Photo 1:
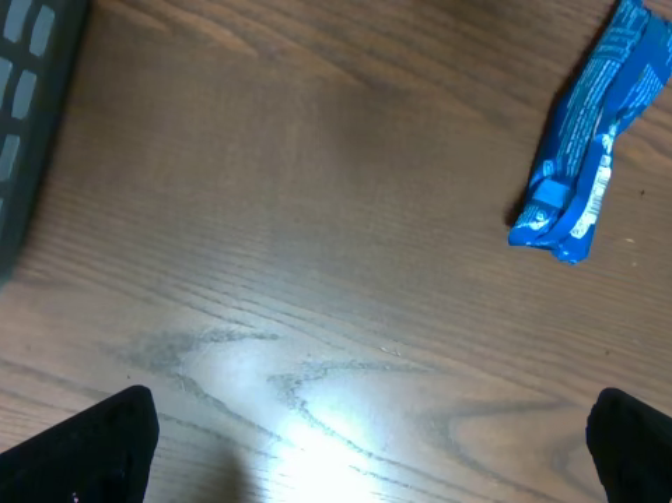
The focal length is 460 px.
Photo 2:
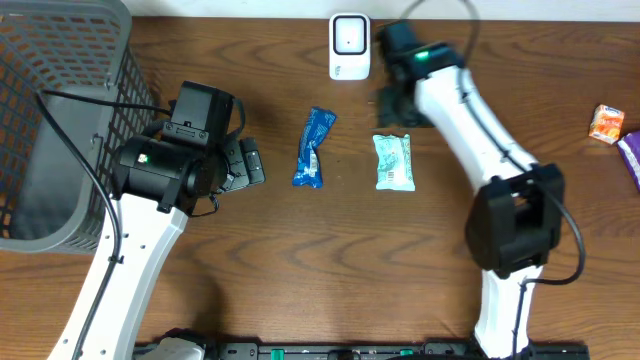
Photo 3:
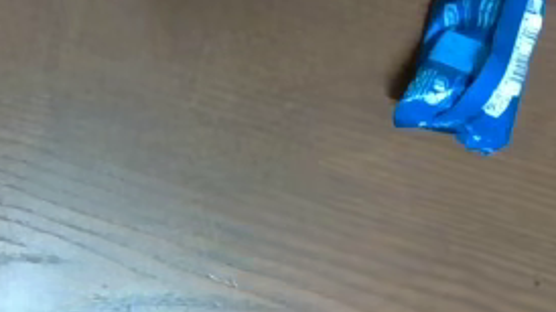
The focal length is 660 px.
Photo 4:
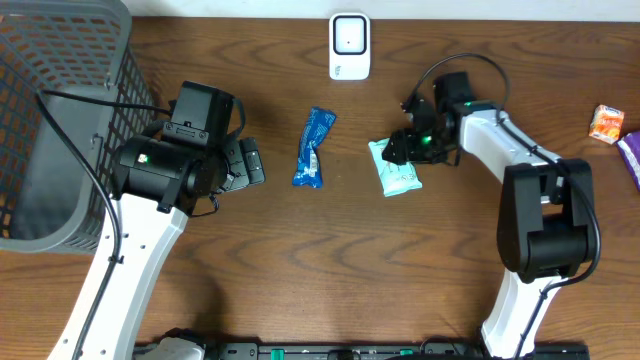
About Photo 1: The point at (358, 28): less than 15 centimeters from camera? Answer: No.
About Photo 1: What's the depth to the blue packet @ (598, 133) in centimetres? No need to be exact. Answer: The depth is 28 centimeters.
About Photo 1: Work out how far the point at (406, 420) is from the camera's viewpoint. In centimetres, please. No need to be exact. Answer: Around 33 centimeters.
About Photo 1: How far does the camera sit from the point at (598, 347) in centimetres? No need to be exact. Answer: Its depth is about 33 centimeters.
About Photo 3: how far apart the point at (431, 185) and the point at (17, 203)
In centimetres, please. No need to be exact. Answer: Around 21 centimeters, point to point.
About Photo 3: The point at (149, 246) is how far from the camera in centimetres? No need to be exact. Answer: Somewhere near 32 centimeters.
